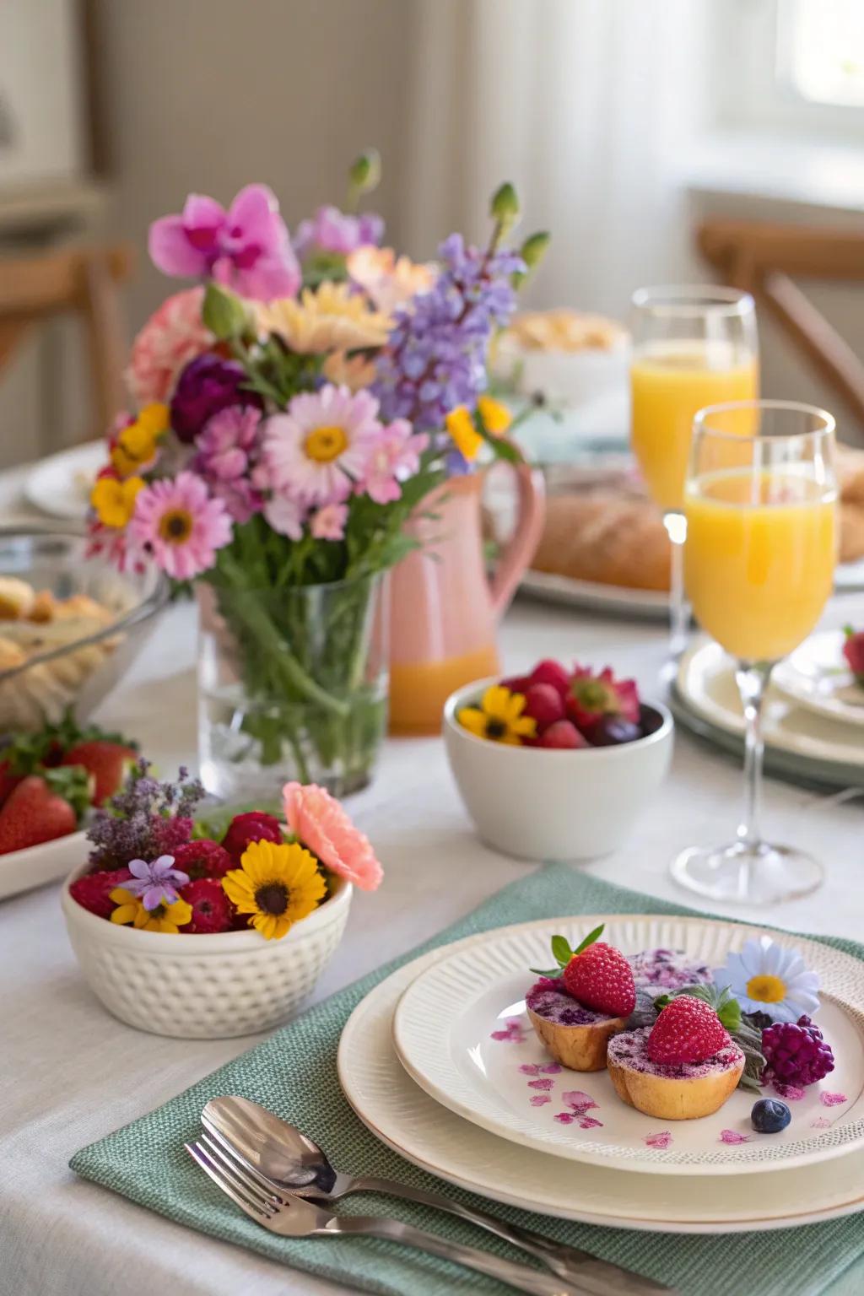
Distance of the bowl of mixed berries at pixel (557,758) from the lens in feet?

4 ft.

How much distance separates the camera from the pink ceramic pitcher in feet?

5 ft.

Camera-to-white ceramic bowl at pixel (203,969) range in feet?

3 ft.

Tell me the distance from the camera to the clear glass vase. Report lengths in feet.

4 ft.

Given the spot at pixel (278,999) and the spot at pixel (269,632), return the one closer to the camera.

The spot at pixel (278,999).

